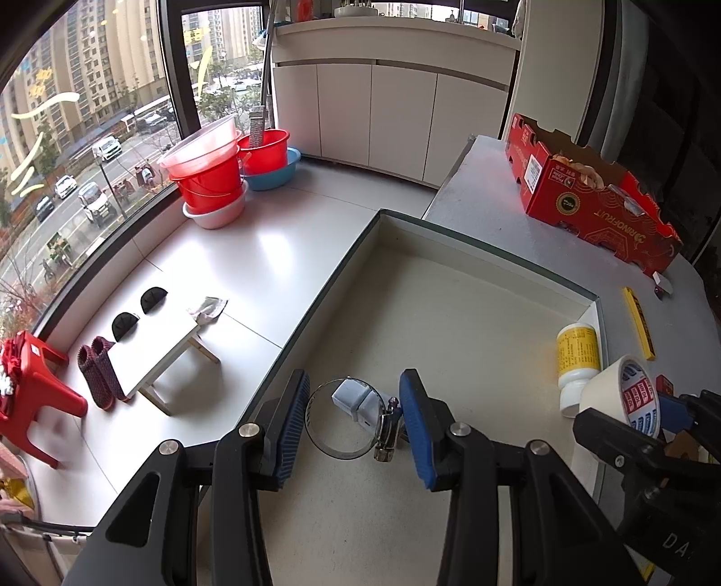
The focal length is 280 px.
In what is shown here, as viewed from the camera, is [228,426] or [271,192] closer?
[228,426]

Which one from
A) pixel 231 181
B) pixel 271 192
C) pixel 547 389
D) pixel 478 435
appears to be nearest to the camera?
pixel 478 435

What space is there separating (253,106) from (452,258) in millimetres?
1542

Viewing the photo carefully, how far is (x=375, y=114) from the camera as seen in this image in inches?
40.11

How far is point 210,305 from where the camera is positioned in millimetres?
861

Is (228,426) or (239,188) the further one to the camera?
(239,188)

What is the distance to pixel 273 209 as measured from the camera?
3.853ft

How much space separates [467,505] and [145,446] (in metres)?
0.902

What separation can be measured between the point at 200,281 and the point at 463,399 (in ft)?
3.328

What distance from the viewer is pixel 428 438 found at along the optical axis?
0.074m

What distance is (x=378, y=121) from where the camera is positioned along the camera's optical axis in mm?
1040

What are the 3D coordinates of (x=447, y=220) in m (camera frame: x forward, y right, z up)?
(0.267, 0.097, 0.091)

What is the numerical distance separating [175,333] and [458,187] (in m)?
0.670

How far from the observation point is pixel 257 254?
39.46 inches

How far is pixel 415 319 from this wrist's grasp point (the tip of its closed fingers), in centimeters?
7.8

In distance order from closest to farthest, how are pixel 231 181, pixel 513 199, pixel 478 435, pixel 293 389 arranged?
1. pixel 478 435
2. pixel 293 389
3. pixel 513 199
4. pixel 231 181

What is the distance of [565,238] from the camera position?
0.877ft

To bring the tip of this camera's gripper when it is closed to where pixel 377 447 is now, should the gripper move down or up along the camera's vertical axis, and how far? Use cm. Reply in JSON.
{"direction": "down", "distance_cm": 2.6}

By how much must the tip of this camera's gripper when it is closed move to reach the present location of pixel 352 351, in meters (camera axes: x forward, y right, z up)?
(0.044, -0.001, 0.007)

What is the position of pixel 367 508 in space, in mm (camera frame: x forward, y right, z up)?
(119, 8, -106)

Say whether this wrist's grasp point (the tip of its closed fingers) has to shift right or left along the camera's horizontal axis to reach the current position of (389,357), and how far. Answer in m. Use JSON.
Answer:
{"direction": "right", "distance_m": 0.023}

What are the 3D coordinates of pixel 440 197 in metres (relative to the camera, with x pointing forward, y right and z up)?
(0.294, 0.102, 0.129)

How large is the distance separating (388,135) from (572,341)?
1.231 m

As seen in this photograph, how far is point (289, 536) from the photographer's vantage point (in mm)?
107

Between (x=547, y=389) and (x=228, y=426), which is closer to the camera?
(x=547, y=389)

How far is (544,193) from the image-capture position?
0.253 m

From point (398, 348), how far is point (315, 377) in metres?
0.056
